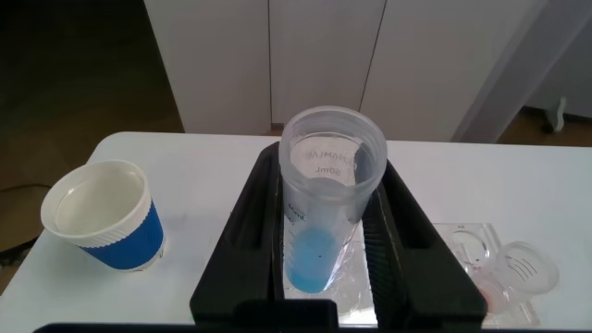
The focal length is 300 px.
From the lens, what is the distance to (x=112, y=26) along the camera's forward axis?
2.235 metres

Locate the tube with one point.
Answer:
[326, 200]

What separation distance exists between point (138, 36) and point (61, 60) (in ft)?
1.682

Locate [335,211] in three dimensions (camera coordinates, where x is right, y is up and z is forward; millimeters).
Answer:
(14, -14, 95)

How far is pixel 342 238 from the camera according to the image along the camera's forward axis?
0.363ft

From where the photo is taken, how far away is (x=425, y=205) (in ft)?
1.146

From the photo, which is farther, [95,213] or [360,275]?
[95,213]

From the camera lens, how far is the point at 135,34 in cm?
216.7

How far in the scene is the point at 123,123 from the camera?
157.7 centimetres

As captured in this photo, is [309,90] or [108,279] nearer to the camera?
[108,279]

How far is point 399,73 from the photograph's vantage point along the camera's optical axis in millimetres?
1081

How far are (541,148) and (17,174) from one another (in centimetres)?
184.6

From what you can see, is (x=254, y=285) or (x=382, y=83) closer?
(x=254, y=285)

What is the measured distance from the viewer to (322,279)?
0.139m

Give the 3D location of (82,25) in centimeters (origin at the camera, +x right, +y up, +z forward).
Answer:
(-156.7, 105.6, 223.4)

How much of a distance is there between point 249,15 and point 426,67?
0.624 meters

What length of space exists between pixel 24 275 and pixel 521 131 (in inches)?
73.18

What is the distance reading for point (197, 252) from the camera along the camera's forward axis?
307mm
